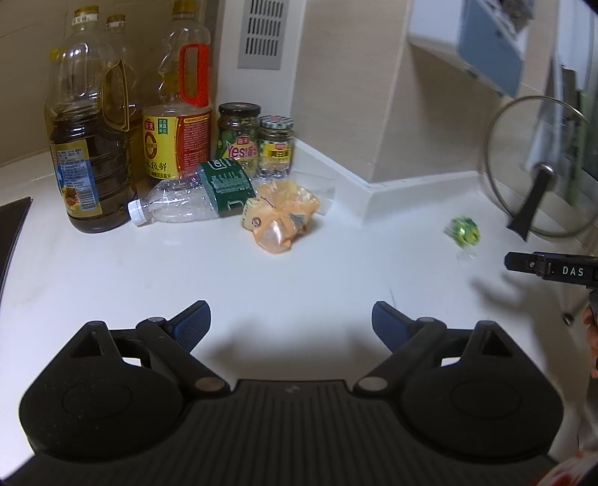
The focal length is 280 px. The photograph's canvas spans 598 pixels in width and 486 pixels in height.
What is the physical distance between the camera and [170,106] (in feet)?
1.08

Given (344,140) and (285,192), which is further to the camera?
(344,140)

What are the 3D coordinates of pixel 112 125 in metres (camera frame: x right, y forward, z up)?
(-0.214, 0.262, 0.133)

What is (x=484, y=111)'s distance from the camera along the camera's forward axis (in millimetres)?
444

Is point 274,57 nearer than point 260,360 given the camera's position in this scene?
No

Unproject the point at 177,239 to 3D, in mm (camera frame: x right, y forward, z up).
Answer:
(-139, 317, -2)

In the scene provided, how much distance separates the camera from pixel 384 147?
1.140 feet

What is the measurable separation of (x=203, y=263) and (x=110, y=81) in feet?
0.81

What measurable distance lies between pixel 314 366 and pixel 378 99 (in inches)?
12.51

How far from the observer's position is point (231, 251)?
312 mm

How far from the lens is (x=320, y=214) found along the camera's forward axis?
401mm

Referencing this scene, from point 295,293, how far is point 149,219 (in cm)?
22.1

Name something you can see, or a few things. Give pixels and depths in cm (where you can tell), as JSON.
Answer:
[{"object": "white desk", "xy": [112, 284], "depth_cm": 24.4}, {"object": "crushed clear bottle", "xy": [194, 196]}, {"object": "oil bottles", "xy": [90, 150], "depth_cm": 24.0}, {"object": "orange wrapper", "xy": [280, 215], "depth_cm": 31.0}]

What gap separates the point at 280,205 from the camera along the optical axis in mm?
312

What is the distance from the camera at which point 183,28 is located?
0.28 metres

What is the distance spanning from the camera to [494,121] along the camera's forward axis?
46.5cm

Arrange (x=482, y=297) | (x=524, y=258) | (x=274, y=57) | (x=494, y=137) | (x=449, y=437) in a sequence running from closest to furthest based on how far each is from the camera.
(x=449, y=437) < (x=524, y=258) < (x=482, y=297) < (x=274, y=57) < (x=494, y=137)

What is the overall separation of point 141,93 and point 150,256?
0.24 meters
